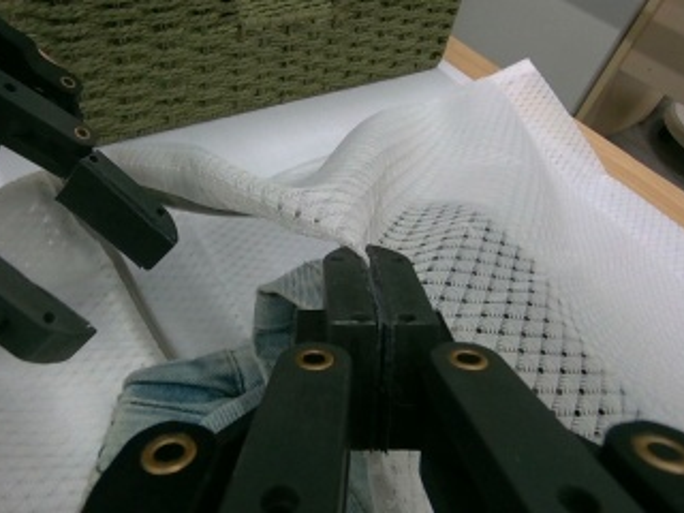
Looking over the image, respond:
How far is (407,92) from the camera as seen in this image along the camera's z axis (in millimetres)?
438

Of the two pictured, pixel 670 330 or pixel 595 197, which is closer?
pixel 670 330

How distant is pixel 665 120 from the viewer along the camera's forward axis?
1.679 metres

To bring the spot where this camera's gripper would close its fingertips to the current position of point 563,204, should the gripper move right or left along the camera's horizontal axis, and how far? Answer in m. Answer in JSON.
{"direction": "right", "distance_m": 0.164}

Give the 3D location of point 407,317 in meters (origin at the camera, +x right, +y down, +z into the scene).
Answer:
(0.012, 0.011, 0.084)

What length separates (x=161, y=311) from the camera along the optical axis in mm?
242

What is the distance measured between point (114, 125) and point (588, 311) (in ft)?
1.109

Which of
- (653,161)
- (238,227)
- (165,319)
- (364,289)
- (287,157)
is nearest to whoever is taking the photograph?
(364,289)

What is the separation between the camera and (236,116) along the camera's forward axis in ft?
1.212

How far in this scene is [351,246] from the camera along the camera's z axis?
124mm

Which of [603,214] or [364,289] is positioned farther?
[603,214]

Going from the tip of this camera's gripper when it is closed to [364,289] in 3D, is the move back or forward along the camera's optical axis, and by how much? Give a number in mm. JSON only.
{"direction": "back", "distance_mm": 19}

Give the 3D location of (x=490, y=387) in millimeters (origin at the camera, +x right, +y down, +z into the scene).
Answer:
(20, 18, 65)

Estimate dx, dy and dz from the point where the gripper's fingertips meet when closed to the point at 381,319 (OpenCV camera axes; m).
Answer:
(0.003, 0.005, -0.028)

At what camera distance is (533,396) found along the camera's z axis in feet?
0.208

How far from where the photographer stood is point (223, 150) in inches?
13.35

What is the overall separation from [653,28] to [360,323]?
1.483 metres

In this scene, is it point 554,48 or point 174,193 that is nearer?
point 174,193

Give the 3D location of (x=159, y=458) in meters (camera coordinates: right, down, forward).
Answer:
(-0.022, 0.025, 0.055)

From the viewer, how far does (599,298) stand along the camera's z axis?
0.308 metres

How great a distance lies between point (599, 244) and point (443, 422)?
1.066 feet

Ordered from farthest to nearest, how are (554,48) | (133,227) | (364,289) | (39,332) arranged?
(554,48)
(133,227)
(39,332)
(364,289)

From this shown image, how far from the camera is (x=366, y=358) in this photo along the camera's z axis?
0.082 metres

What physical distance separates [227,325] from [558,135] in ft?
0.992

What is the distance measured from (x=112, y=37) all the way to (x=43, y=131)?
0.169m

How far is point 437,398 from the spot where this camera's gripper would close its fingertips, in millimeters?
47

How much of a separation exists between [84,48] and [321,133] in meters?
0.175
